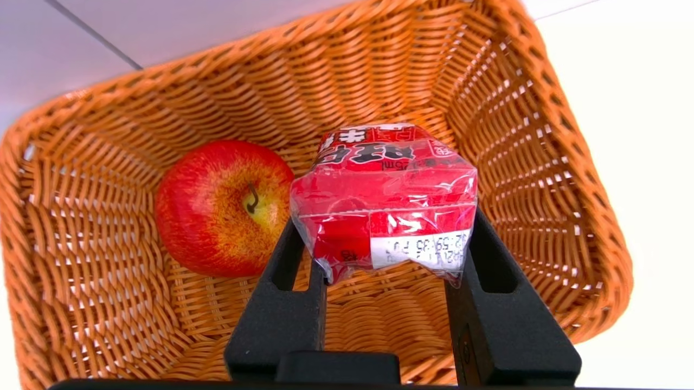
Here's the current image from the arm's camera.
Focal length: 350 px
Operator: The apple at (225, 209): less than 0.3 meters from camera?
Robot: yes
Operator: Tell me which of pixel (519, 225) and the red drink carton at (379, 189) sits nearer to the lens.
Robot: the red drink carton at (379, 189)
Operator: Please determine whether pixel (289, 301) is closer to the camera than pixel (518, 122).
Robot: yes
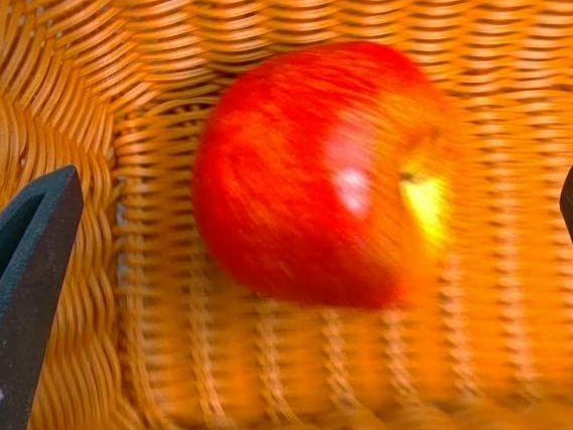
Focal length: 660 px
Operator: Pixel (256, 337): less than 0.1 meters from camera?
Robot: no
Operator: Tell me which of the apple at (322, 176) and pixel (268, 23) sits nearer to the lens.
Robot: the apple at (322, 176)
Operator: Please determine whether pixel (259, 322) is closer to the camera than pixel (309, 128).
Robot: no
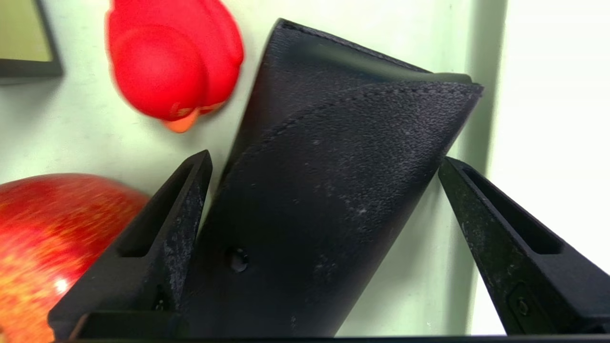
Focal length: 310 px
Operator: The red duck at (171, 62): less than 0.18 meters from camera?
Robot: yes
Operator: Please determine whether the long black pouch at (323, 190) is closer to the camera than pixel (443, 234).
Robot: yes
